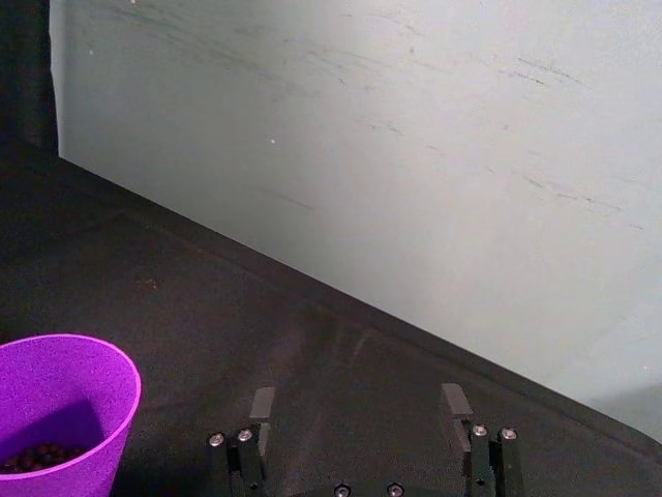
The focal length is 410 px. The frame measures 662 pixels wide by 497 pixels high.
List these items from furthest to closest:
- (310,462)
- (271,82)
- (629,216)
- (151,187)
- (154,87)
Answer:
(151,187) > (154,87) > (271,82) > (629,216) > (310,462)

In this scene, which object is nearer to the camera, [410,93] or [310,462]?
[310,462]

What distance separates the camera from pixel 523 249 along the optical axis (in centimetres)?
64.6

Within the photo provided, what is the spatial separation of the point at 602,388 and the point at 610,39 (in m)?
0.55

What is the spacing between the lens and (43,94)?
2.539 feet

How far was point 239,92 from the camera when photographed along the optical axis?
704 millimetres

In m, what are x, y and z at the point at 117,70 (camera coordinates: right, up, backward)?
(-0.405, 0.338, -0.767)

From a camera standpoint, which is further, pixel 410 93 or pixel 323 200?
pixel 323 200

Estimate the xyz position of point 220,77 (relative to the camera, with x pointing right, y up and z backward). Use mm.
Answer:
(-191, 299, -705)

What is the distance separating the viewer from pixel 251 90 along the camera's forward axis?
2.280 ft

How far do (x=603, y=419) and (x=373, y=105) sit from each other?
0.50 metres

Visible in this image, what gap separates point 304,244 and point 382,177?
0.20 m

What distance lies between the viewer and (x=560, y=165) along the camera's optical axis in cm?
58.7

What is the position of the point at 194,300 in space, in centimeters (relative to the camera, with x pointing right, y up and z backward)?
(-11.5, -4.4, -34.6)

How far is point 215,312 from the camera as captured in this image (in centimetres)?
34.3

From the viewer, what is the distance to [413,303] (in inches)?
29.33

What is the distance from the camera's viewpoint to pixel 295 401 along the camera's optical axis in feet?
0.94

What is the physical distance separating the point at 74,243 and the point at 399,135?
0.47 metres

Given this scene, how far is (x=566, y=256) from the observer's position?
0.63 m

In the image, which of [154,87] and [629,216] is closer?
[629,216]

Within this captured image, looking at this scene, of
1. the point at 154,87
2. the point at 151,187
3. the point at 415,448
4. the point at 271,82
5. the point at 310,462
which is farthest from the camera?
the point at 151,187

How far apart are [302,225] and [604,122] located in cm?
49.1

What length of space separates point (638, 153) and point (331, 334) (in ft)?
1.66
